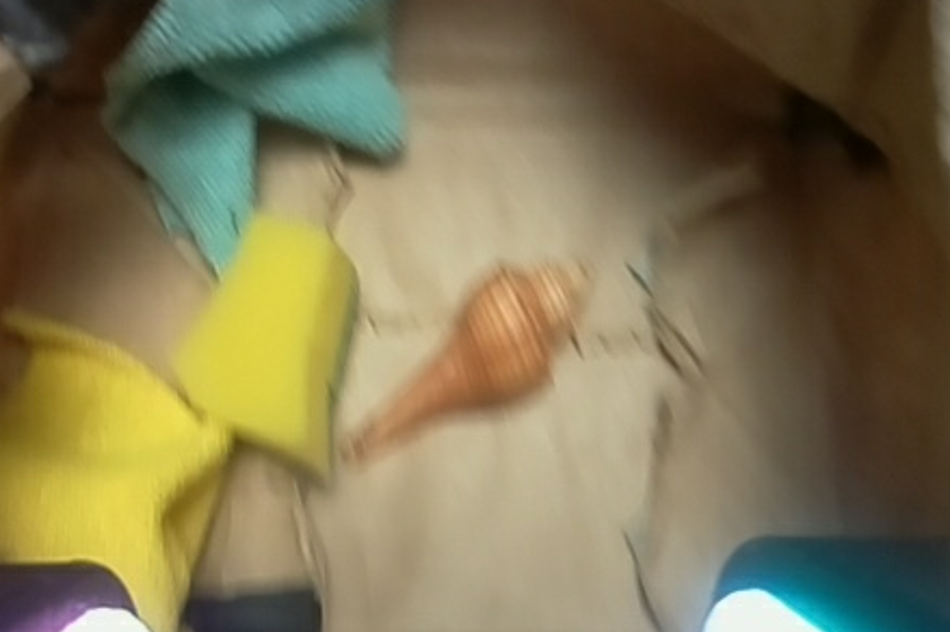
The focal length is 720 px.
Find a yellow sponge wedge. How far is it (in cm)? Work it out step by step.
Position in the image: (262, 358)
Edge pixels: (240, 437), (332, 241)
Size in the image = √((332 - 240)² + (437 - 241)²) = 217 px
Physical size ≈ 5.8 cm
Depth = focal length · physical size / size in the image = 720 · 5.8 / 217 = 19.2 cm
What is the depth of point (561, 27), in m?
0.228
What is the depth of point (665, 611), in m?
0.210
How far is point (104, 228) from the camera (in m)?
0.218
